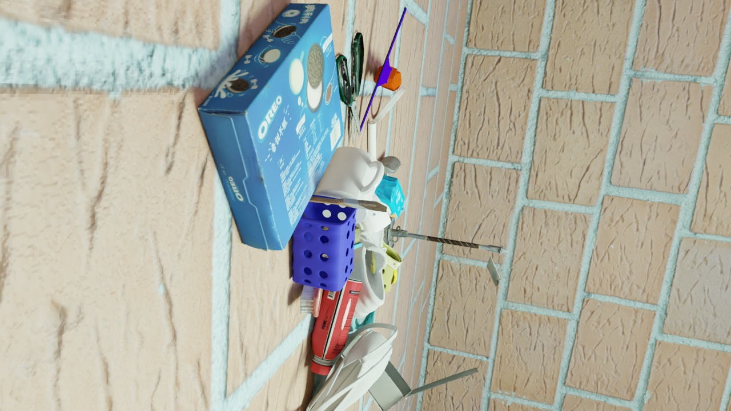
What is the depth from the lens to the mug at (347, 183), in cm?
83.3
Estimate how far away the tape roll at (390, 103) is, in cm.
111.8
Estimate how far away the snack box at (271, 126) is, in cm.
62.0
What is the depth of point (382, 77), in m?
1.062
